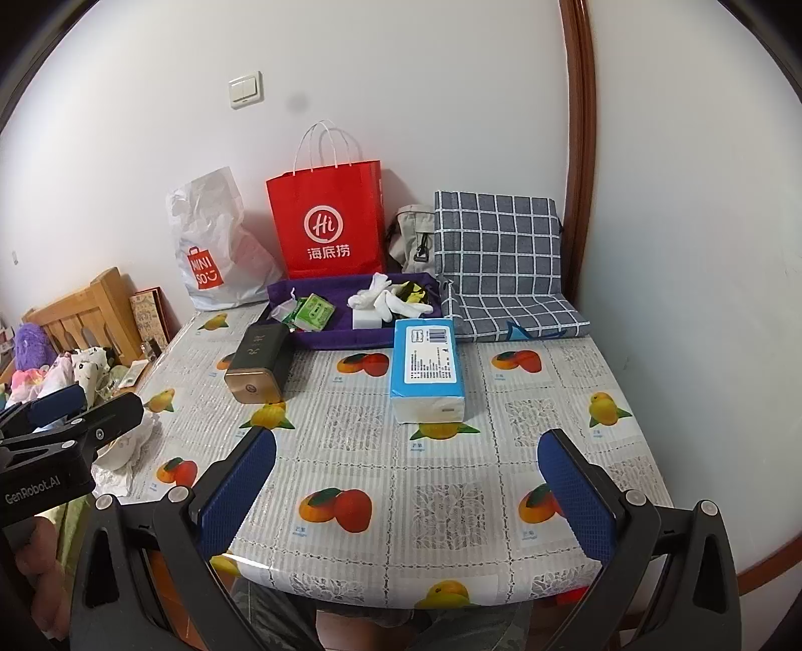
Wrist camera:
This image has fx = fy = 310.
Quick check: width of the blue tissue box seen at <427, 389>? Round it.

Maybe 9 centimeters.

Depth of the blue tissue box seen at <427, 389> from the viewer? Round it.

The camera is 36 centimeters from the blue tissue box seen at <427, 389>.

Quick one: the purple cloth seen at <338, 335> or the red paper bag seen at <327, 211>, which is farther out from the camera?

The red paper bag is more distant.

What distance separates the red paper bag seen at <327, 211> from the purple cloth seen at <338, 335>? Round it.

Around 28 centimeters.

